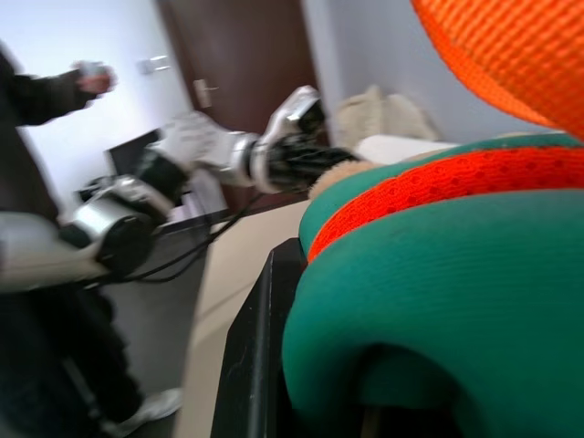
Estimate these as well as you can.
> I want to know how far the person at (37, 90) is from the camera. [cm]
Approx. 90 cm
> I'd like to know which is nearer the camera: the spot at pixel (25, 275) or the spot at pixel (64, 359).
The spot at pixel (25, 275)
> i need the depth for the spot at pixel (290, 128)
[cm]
Approx. 40 cm
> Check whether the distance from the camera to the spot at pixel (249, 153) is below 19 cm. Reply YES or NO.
NO
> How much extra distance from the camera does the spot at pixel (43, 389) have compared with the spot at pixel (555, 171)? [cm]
Approx. 80 cm
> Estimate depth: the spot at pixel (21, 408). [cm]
Approx. 83 cm
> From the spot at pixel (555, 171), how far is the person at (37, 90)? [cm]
Approx. 112 cm
